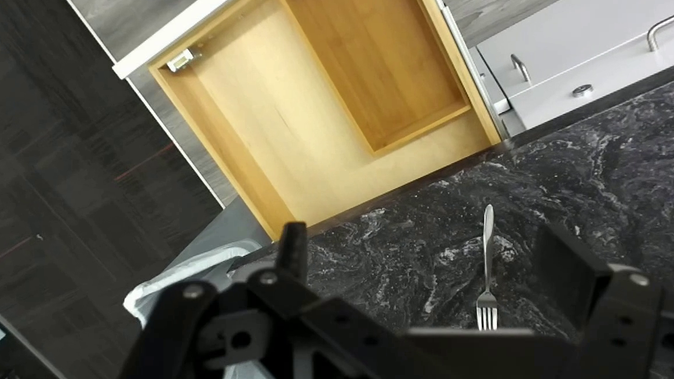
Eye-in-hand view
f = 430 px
The black marbled countertop at [635, 176] appears at a camera distance of 46.6 cm.
The metal fork at [487, 272] appears at a camera distance of 55.2 cm.
Point [362, 19] appears at a camera distance of 58.3 cm.
Point [128, 254] appears at a camera distance of 187.5 cm.
Point [634, 82] appears at a camera distance of 48.0 cm.
Point [594, 60] appears at a camera distance of 60.1 cm.
The range from the camera to point [48, 85] is 158.0 cm.
distance from the metal fork at [487, 272] to the black marbled countertop at [635, 176] is roughly 20.0 cm
